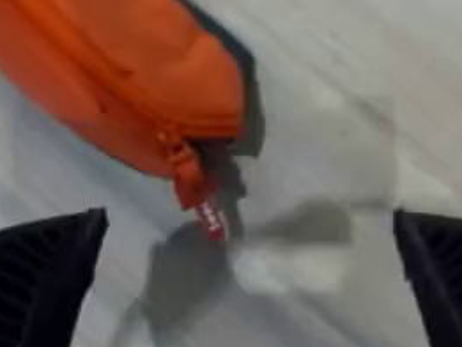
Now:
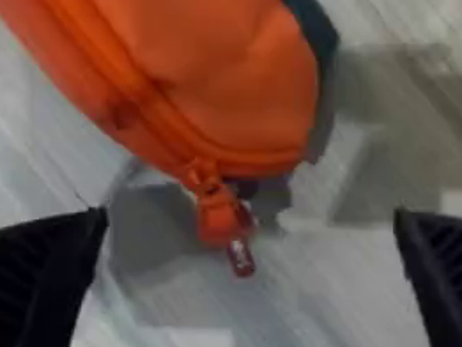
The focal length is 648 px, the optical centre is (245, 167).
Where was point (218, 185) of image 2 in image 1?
[181, 143]
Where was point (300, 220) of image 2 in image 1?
[255, 202]
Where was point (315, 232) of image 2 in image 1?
[270, 209]
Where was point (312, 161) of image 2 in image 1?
[254, 155]
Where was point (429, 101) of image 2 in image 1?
[331, 88]
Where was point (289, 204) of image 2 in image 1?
[245, 193]
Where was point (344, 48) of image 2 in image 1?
[260, 63]
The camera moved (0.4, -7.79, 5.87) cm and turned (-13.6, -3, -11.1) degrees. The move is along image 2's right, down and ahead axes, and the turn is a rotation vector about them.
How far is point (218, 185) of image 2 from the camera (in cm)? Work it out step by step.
Match in image 1: (181, 143)
Lens distortion: small
With the camera's turn undone = (181, 143) rotated by (13.6, 3, 11.1) degrees = (234, -23)
Shift in y = -23 - 185 = -208 px
Pixels from centre = -23 - 167 = -190 px
Depth = (focal length · move down - pixels from centre · move ahead) / shift = (648 · (-7.79) - (-190) · 5.87) / (-208) = (-5047.92 - (-1115.3)) / (-208) = -3932.62 / (-208) = 18.9 cm
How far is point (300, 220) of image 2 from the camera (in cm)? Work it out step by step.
Match in image 1: (255, 202)
Lens distortion: small
With the camera's turn undone = (255, 202) rotated by (13.6, 3, 11.1) degrees = (297, 52)
Shift in y = 52 - 220 = -168 px
Pixels from centre = 52 - 167 = -115 px
Depth = (focal length · move down - pixels from centre · move ahead) / shift = (648 · (-7.79) - (-115) · 5.87) / (-168) = (-5047.92 - (-675.05)) / (-168) = -4372.87 / (-168) = 26.0 cm
